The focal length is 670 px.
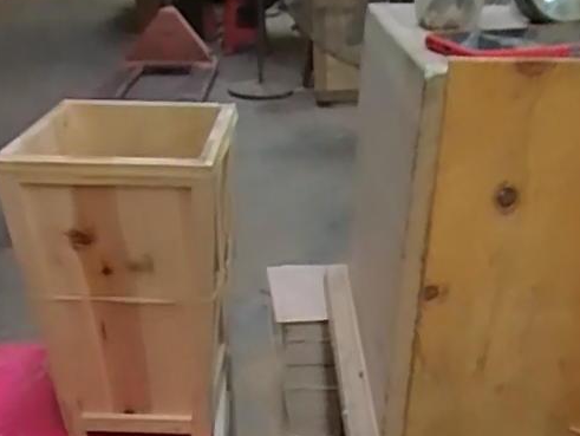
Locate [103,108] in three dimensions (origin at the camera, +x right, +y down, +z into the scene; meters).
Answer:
(-0.263, -0.155, 0.947)

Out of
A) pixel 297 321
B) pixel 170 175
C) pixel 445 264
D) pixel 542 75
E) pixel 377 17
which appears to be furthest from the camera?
pixel 297 321

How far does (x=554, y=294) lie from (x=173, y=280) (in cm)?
47.2

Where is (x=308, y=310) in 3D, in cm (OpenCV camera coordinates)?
(3.1, 14.9, 107.9)

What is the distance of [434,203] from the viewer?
0.494 metres

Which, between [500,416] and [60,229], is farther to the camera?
[60,229]

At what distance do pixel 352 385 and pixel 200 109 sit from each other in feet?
1.532

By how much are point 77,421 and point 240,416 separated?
0.755 meters

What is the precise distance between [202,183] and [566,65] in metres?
0.446

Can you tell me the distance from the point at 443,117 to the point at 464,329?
188mm

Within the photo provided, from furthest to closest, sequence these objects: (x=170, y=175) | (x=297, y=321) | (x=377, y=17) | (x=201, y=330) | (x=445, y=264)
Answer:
(x=297, y=321) > (x=201, y=330) > (x=170, y=175) > (x=377, y=17) > (x=445, y=264)

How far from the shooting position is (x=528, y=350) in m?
0.560

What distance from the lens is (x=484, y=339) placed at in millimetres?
553

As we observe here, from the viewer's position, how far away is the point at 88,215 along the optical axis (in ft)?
2.635

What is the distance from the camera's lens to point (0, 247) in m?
2.196

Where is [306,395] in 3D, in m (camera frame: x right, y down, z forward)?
(0.028, 0.302, 1.139)

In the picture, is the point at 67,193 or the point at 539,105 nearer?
the point at 539,105

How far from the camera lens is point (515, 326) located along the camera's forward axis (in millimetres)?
549

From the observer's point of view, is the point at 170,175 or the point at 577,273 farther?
the point at 170,175

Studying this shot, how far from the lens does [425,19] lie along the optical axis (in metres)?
0.621

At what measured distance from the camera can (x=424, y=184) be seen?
19.22 inches

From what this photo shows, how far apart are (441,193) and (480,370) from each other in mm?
177

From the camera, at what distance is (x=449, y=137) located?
0.470 m
